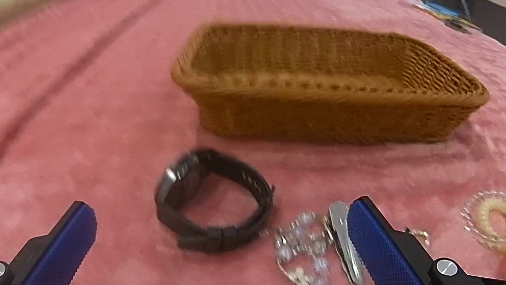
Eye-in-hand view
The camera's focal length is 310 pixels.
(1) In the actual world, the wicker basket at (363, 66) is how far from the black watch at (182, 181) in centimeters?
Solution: About 28.9 cm
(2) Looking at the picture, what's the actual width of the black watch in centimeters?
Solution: About 6.5 cm
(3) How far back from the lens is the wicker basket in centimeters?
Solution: About 36.4 cm
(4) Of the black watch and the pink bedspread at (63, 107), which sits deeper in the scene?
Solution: The pink bedspread
